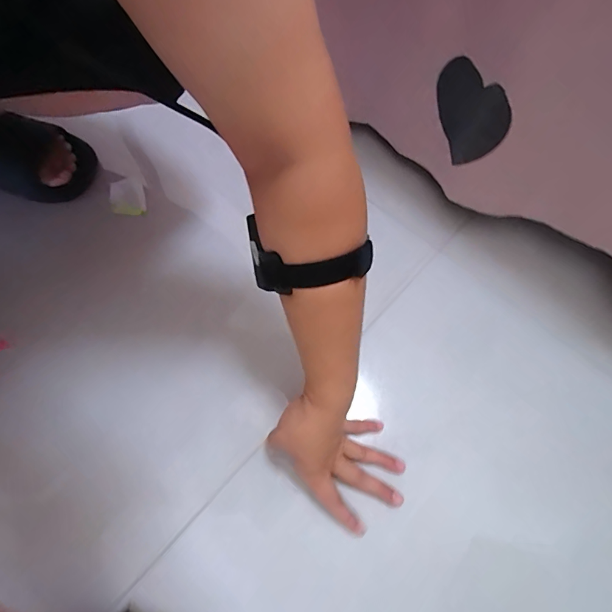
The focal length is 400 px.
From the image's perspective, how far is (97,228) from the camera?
0.679 m

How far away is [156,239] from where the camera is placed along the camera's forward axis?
2.312 ft

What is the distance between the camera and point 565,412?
52.8 centimetres

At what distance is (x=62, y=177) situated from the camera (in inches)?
20.76

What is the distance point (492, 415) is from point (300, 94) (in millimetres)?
544

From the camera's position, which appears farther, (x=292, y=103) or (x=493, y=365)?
(x=493, y=365)

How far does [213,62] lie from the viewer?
219mm

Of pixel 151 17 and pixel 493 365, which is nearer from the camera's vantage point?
pixel 151 17

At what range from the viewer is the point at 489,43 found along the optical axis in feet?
1.414

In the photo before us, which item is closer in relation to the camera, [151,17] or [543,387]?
[151,17]

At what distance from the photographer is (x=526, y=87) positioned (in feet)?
1.461

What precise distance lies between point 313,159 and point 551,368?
1.485 feet

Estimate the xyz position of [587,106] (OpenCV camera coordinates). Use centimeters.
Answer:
(30.5, -21.6, 43.0)

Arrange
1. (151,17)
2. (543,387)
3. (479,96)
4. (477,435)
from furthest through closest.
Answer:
(477,435) → (543,387) → (479,96) → (151,17)

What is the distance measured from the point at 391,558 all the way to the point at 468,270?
0.487 meters

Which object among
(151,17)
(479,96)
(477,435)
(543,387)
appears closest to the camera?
(151,17)

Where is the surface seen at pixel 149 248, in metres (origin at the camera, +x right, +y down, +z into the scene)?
(-0.276, -0.101, 0.699)

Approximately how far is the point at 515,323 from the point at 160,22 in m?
0.502

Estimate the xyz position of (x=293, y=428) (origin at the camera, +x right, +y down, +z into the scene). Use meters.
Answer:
(-0.011, 0.110, 0.355)

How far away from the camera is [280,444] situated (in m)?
0.367

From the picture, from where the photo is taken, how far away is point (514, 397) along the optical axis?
0.562 meters

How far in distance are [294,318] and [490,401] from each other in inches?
16.24

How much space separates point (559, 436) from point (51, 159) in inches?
31.52
